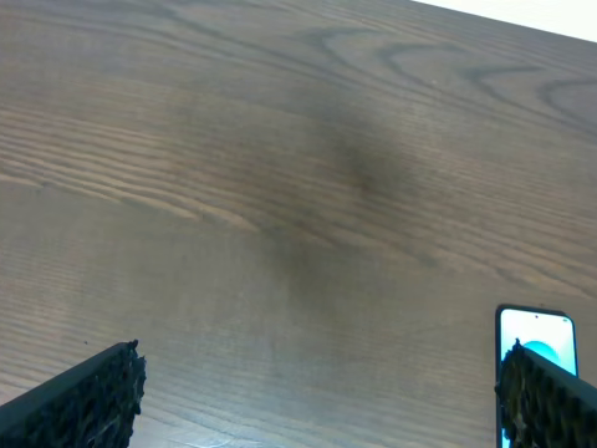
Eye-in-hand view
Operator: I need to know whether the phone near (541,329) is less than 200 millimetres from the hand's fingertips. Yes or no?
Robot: no
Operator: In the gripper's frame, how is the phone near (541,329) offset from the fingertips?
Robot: right by 207 millimetres; down by 187 millimetres; forward by 230 millimetres
